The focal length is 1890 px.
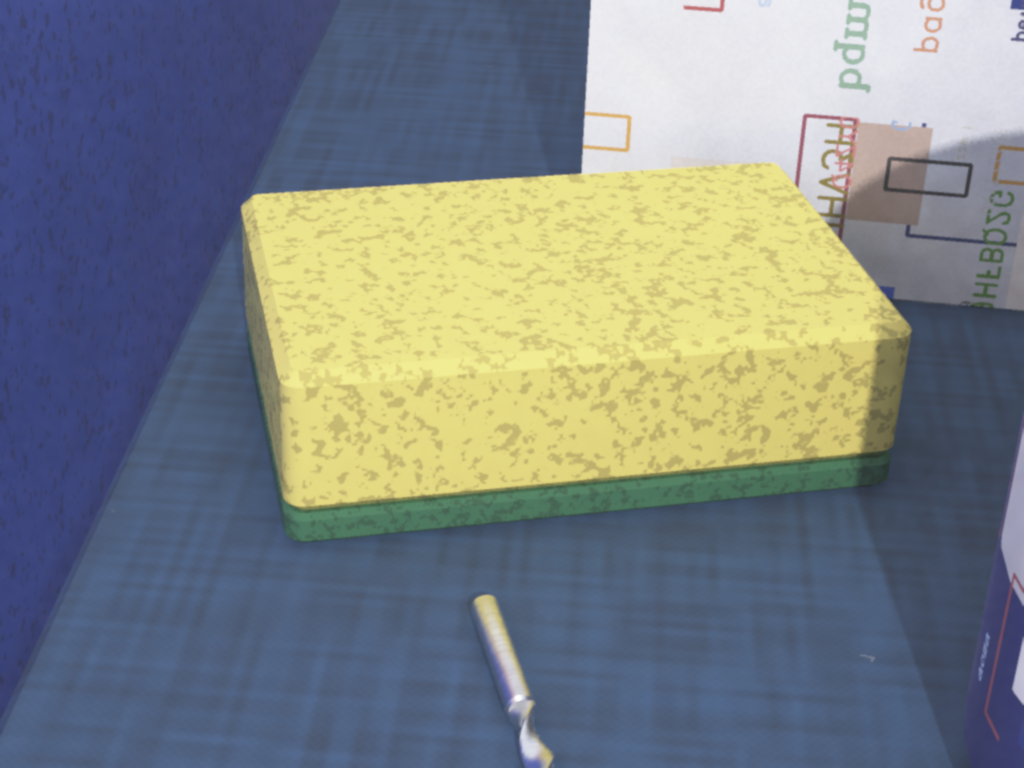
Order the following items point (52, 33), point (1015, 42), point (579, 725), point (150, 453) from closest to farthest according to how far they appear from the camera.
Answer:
point (579, 725)
point (150, 453)
point (1015, 42)
point (52, 33)

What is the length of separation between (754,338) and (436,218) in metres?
0.07

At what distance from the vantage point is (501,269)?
13.10 inches

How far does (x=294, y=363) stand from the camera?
0.992 ft

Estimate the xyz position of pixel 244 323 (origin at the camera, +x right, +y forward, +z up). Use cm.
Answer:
(-5.4, 38.0, 1.2)

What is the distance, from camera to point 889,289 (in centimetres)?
39.6

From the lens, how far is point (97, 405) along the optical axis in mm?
833

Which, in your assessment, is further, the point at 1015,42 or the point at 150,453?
the point at 1015,42

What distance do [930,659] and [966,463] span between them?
0.195 feet

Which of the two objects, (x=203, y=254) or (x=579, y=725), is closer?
(x=579, y=725)

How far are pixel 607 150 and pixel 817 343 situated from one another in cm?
8.8

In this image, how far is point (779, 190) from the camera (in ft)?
1.20

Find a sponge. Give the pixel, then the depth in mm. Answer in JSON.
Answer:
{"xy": [561, 348], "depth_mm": 309}

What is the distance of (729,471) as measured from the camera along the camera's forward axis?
328 mm

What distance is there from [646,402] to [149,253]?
2.060ft

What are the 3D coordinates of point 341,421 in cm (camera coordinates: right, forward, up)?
(-2.8, 30.5, -0.6)

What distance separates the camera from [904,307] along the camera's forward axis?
1.296 feet

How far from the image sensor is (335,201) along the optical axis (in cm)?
35.4
